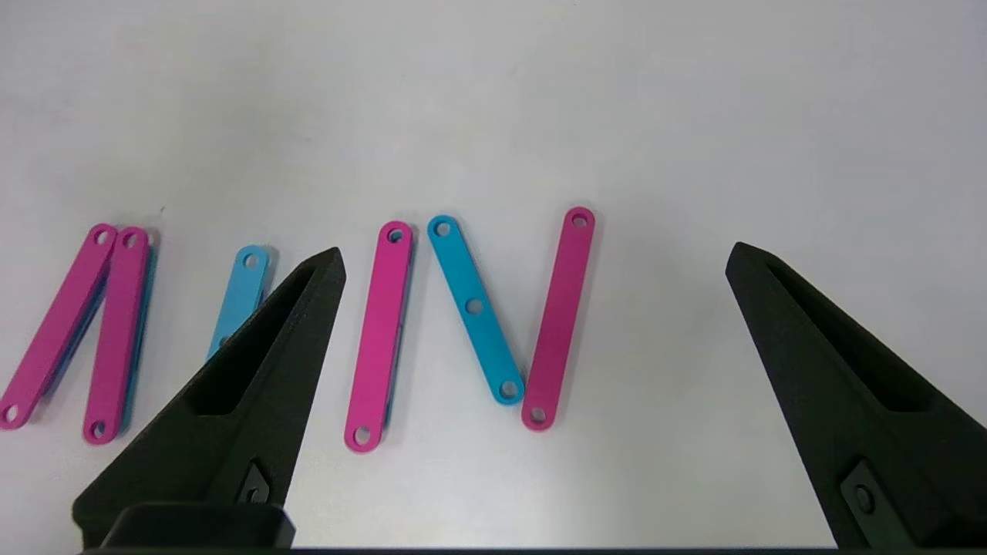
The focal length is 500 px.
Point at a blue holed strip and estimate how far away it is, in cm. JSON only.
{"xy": [498, 364], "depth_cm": 27.3}
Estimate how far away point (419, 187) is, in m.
0.311
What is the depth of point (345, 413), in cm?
28.0
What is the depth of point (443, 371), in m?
0.281
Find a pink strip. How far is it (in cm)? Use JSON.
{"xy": [540, 407], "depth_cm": 26.4}
